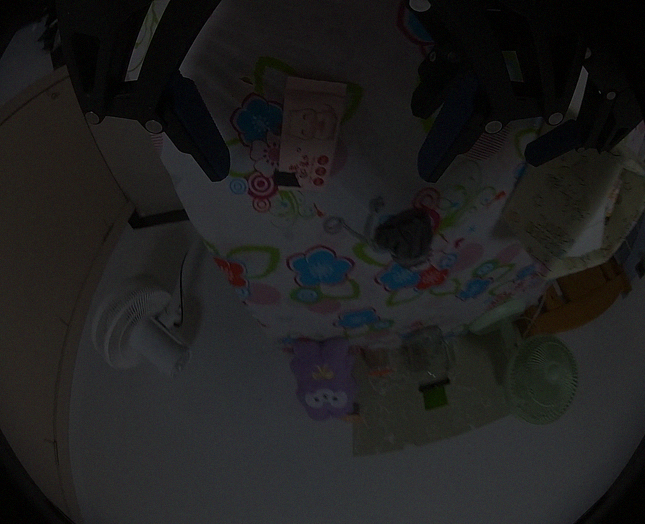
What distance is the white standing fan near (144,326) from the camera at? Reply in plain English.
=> The depth at the white standing fan near (144,326) is 19.1 inches.
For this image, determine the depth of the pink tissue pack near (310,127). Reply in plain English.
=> The picture puts the pink tissue pack near (310,127) at a depth of 6.3 inches.
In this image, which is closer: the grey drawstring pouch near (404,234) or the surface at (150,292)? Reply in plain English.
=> Weighing the grey drawstring pouch near (404,234) against the surface at (150,292) for camera distance, the nearer is the grey drawstring pouch near (404,234).
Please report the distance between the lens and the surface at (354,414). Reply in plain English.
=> The surface at (354,414) appears at a camera distance of 19.6 inches.
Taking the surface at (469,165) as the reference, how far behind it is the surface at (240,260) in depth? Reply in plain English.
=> The depth gap between the surface at (469,165) and the farther surface at (240,260) is 3.5 inches.
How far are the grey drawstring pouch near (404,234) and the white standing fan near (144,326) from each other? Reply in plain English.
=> The grey drawstring pouch near (404,234) and the white standing fan near (144,326) sit about 24.7 inches from each other.
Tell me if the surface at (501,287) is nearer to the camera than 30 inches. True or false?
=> true
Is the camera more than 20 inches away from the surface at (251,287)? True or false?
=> false
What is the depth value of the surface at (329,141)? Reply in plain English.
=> Measured from the camera, the surface at (329,141) is 6.6 inches away.
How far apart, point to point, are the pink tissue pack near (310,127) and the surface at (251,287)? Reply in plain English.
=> The 3D distance between the pink tissue pack near (310,127) and the surface at (251,287) comes to 9.3 inches.
